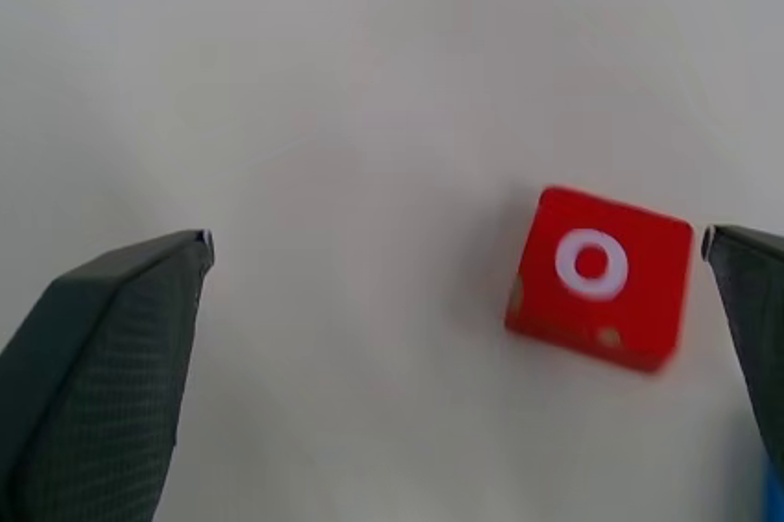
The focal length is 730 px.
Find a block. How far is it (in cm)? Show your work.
Position in the image: (605, 264)
Endpoints: (522, 255), (683, 302)
Apparent size = √((683 - 522)² + (302 - 255)²) = 168 px
True size ≈ 3.3 cm
Depth = focal length × true size / apparent size = 730 × 3.3 / 168 = 14.3 cm
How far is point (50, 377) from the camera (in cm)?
6.2
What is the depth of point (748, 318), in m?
0.09
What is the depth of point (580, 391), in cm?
14.6
